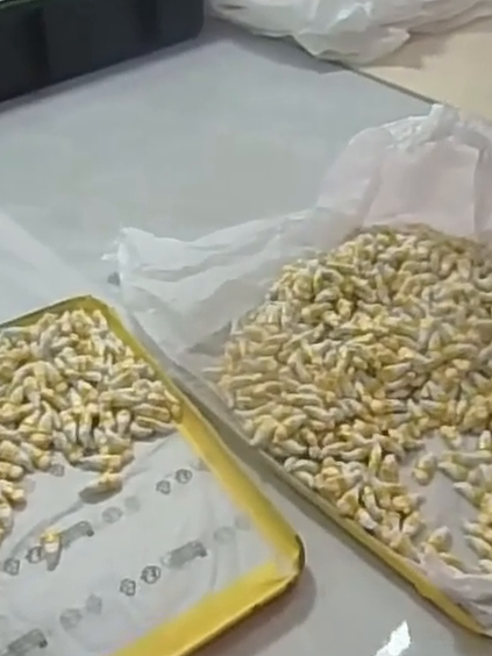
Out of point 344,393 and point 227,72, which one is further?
point 227,72

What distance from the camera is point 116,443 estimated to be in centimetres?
42.9

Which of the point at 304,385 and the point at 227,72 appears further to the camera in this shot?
the point at 227,72

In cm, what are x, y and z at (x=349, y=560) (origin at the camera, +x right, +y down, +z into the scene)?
(5.1, 11.5, 38.3)

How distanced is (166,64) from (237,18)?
0.093m

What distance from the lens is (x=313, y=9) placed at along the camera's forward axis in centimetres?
75.5

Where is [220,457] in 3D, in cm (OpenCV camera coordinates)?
(-1.4, 7.1, 42.6)

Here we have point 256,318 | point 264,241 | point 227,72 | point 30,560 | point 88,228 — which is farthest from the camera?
point 227,72

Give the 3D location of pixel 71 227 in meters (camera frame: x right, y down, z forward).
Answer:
(-0.138, -0.080, 0.613)

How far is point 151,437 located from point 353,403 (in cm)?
11.6

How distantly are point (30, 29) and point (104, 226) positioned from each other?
22.7 centimetres

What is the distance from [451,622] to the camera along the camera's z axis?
1.179 feet

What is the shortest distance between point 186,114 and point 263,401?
414 mm

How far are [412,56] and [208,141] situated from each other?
0.796 feet

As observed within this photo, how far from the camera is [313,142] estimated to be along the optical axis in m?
0.746

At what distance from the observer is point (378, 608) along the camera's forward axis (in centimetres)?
36.7

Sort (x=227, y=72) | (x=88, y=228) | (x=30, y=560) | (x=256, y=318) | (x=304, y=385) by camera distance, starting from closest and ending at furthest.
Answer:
1. (x=30, y=560)
2. (x=304, y=385)
3. (x=256, y=318)
4. (x=88, y=228)
5. (x=227, y=72)

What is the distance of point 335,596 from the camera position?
0.372m

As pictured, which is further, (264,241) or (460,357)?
(264,241)

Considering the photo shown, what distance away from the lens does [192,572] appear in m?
0.378

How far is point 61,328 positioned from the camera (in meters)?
0.489

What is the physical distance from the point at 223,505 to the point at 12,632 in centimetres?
11.8

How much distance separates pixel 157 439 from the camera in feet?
1.445
